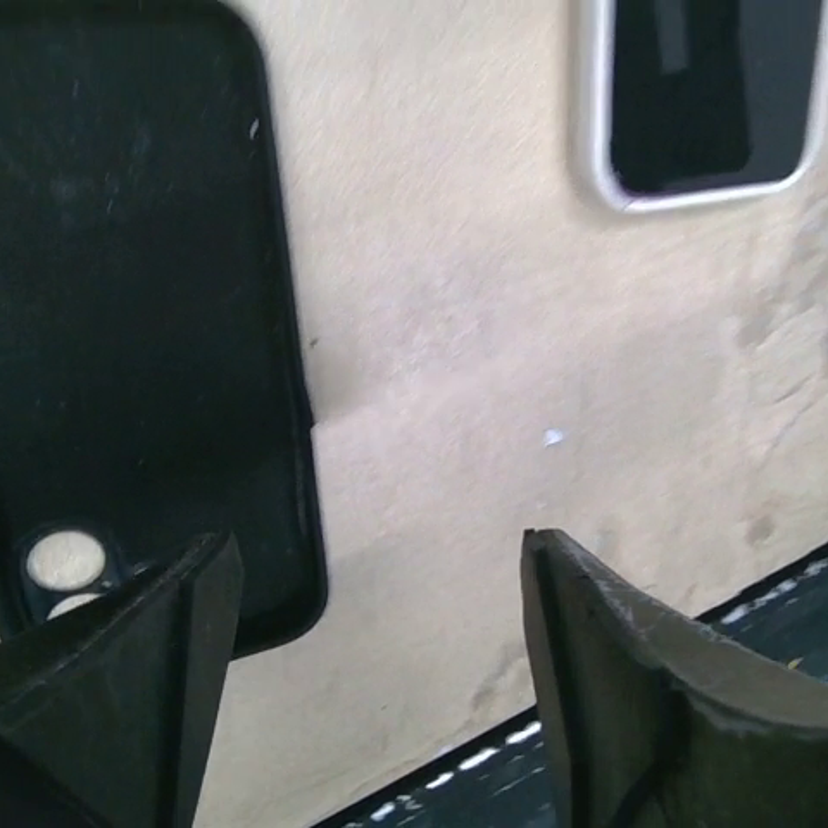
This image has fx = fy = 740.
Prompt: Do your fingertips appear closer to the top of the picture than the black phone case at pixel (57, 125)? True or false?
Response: false

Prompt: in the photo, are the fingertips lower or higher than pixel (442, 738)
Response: higher

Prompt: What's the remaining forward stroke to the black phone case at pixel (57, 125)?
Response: 5.6 cm

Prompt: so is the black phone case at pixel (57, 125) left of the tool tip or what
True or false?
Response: true

